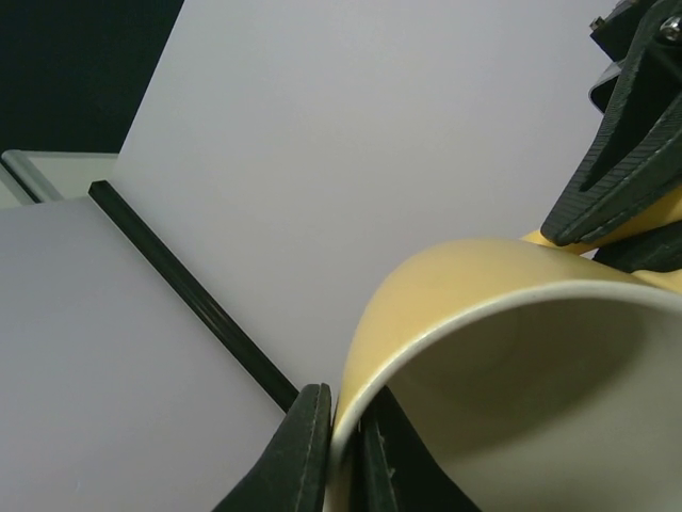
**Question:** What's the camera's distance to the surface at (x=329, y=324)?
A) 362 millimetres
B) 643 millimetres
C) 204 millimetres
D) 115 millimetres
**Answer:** B

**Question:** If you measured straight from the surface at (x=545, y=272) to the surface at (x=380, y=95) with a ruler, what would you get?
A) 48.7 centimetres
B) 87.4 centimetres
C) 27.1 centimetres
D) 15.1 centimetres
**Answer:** A

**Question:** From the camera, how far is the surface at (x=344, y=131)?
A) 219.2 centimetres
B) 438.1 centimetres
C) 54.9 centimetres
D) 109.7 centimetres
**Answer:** C

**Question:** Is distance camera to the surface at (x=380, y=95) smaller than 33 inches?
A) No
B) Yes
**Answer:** B

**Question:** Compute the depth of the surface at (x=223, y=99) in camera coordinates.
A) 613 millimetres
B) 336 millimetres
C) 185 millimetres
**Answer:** A

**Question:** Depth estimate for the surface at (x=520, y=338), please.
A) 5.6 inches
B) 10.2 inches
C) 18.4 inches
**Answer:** A

